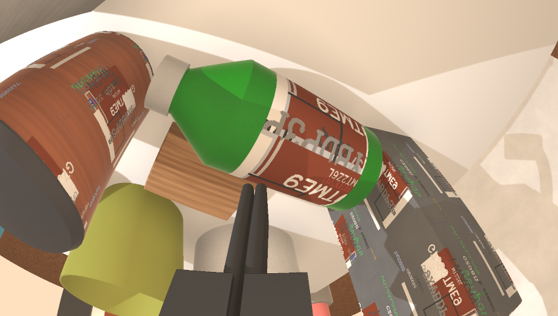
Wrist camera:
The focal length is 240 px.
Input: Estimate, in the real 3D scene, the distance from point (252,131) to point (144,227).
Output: around 0.126 m
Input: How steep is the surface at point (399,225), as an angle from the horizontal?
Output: around 90°
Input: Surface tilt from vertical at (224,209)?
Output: around 90°
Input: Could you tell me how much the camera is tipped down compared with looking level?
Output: around 51°
